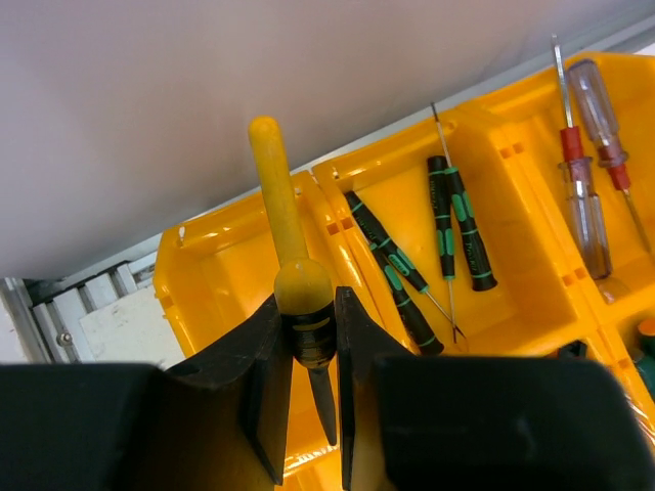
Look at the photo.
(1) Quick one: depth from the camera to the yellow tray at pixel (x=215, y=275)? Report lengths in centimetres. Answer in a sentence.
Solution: The yellow tray at pixel (x=215, y=275) lies at roughly 31.6 cm from the camera.
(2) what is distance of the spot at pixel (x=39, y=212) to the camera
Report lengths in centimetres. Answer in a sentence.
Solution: The scene depth at the spot at pixel (x=39, y=212) is 23.1 cm.
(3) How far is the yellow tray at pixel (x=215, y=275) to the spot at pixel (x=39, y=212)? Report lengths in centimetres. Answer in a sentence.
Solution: Between the yellow tray at pixel (x=215, y=275) and the spot at pixel (x=39, y=212), the distance is 12.4 cm.
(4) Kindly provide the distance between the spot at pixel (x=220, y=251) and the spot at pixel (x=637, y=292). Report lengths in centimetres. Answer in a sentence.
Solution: The distance separating the spot at pixel (x=220, y=251) and the spot at pixel (x=637, y=292) is roughly 28.6 cm.
